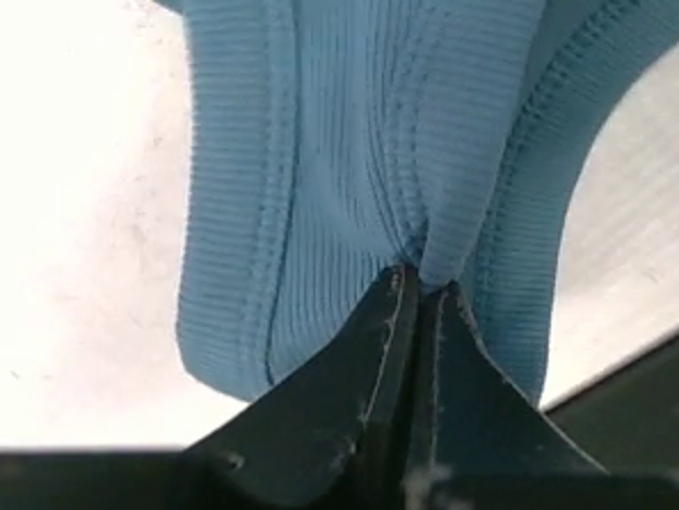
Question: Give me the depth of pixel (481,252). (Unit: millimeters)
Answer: 174 millimeters

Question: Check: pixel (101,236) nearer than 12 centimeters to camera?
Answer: No

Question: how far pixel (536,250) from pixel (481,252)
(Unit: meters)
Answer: 0.015 meters

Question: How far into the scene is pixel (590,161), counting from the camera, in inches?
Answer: 7.9 inches

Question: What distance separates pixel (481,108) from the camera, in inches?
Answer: 5.8 inches

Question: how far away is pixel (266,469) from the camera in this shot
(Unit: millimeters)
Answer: 74 millimeters

